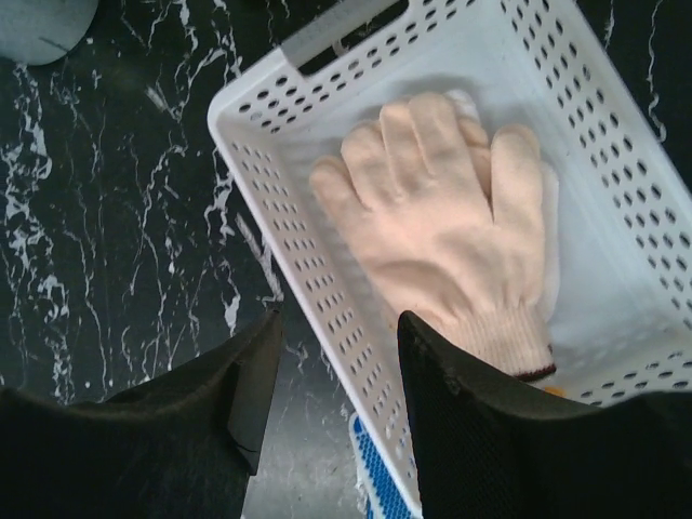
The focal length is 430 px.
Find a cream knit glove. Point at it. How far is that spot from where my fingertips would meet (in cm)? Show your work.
Where the fingertips would meet: pixel (339, 320), depth: about 14.9 cm
Cream knit glove: pixel (450, 256), depth: about 28.5 cm
Ahead = object depth - fingertip depth = 28.5 - 14.9 = 13.6 cm
Right of the fingertips: about 7.2 cm
Down from the fingertips: about -2.4 cm
Straight-line distance = sqrt(ahead^2 + right^2 + down^2) = sqrt(13.6^2 + 7.2^2 + (-2.4)^2) = 15.6 cm
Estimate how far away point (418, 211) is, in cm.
28.3
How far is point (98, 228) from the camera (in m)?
0.386
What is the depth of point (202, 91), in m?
0.356
